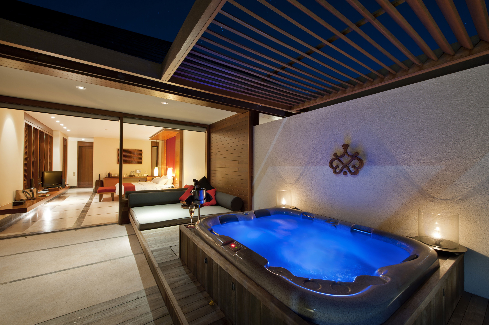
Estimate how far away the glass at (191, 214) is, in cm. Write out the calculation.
Opposite edges: (191, 204), (190, 228)
Real size ≈ 27.6 cm
Size in the image = sqrt((191 - 190)^2 + (228 - 204)^2) = 24 px
Focal length ≈ 190 px
Depth = focal length * real size / size in the image = 190 * 27.6 / 24 = 218.5 cm
